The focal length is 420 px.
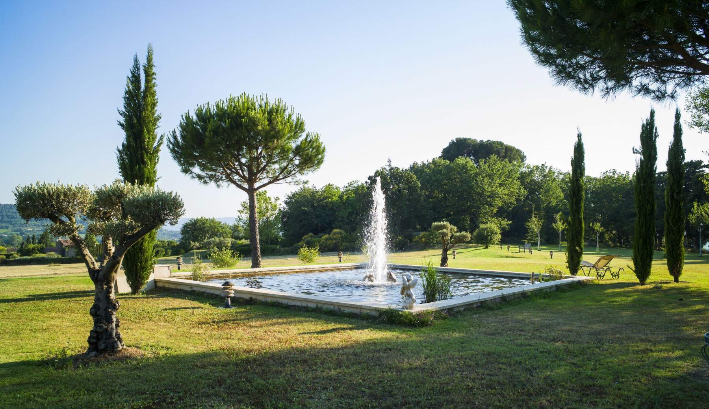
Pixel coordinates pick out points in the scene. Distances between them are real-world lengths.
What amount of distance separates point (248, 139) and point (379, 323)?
13.2 m

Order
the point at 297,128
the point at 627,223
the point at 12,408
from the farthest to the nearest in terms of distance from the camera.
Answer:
the point at 627,223 → the point at 297,128 → the point at 12,408

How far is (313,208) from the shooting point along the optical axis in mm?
44406

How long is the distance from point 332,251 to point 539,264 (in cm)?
1994

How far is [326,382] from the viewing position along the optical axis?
12.9 ft

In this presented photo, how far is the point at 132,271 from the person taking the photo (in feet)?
34.1

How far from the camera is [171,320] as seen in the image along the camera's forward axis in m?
7.01

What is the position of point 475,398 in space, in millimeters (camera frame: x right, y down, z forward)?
(1020, 1640, 3529)

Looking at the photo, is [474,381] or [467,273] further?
[467,273]

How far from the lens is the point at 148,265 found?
35.0 ft

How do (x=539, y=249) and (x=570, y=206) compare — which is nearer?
(x=570, y=206)

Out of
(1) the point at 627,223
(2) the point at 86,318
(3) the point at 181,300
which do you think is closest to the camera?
(2) the point at 86,318

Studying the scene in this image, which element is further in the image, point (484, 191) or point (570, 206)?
point (484, 191)

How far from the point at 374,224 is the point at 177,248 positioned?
19.7 m

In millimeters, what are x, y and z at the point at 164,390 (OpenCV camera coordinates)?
(-1714, 1673, 3760)

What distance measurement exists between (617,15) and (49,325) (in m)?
9.68

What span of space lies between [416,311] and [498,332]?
130 cm

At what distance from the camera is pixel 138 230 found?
17.1 feet

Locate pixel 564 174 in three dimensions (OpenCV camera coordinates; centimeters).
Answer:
(2676, -387, 5331)

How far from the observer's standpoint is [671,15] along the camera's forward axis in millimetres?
5484

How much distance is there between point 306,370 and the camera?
14.0 ft

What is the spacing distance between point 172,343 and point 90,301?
4797 mm

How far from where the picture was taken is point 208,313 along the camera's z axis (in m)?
7.64
